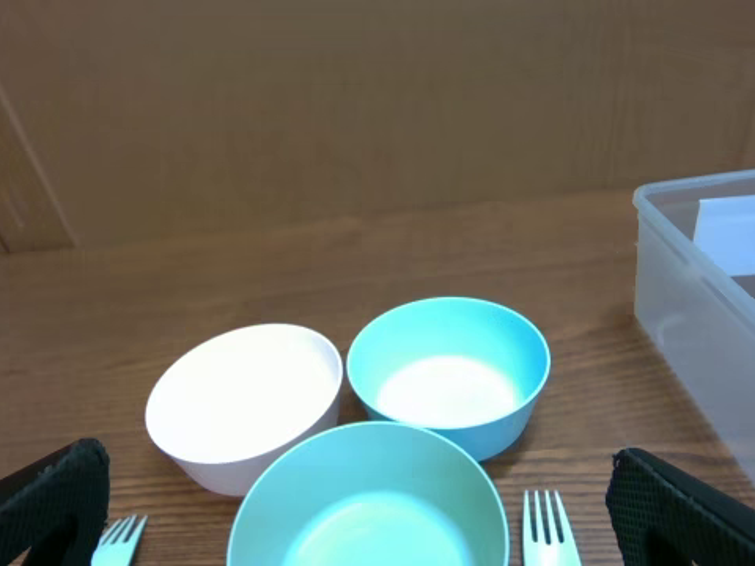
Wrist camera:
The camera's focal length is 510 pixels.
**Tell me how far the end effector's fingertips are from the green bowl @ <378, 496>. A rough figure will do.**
195mm.

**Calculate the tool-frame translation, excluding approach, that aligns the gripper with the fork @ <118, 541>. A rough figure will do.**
Left: 130mm and down: 170mm.

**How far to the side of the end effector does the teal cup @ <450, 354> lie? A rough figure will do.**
Right: 63mm.

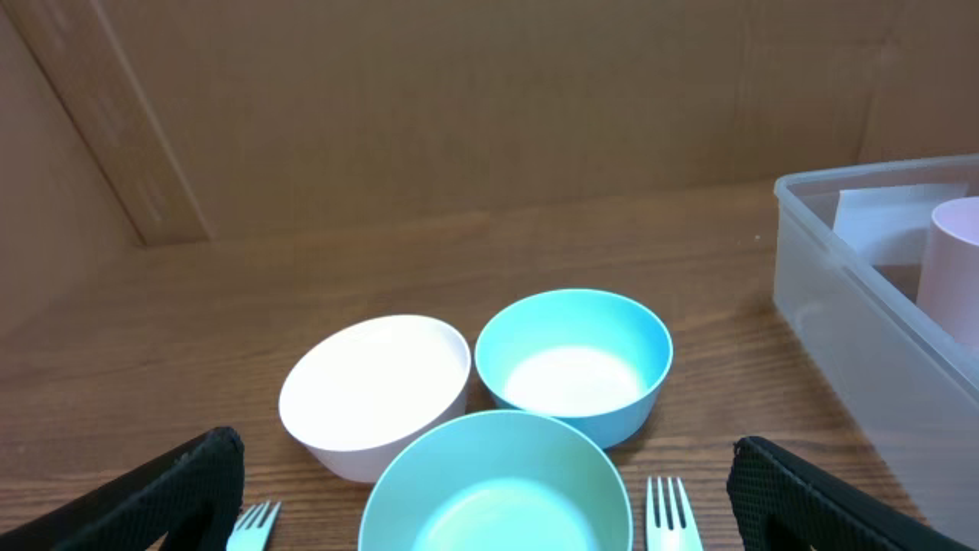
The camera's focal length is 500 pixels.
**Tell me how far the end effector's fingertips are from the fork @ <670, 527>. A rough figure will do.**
195mm.

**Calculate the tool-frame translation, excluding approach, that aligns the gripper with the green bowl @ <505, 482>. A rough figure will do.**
Right: 9mm and down: 149mm.

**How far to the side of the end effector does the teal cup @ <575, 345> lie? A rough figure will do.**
Right: 63mm.

